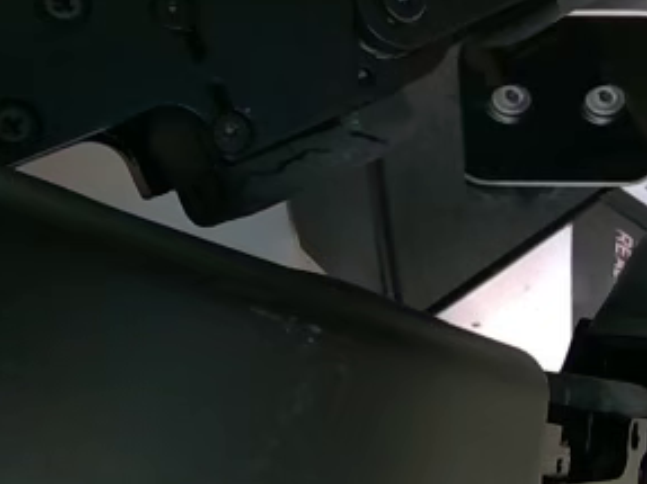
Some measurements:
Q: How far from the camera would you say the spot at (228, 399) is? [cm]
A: 6.8
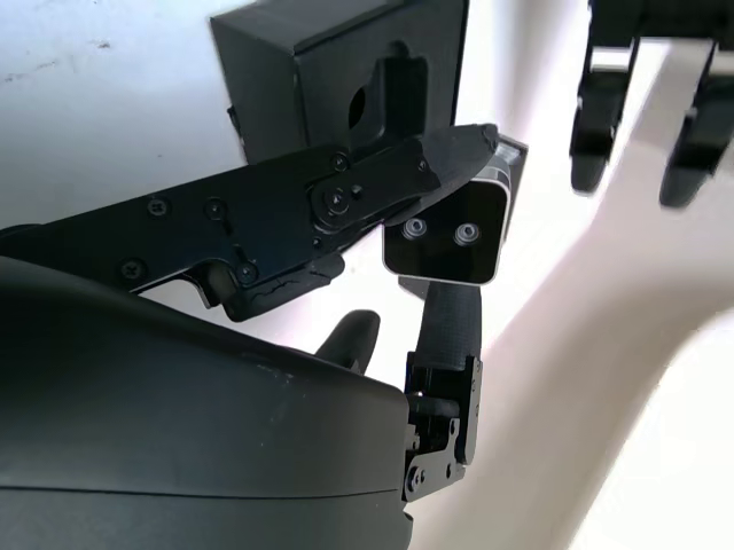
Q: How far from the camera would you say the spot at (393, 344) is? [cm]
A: 36.9
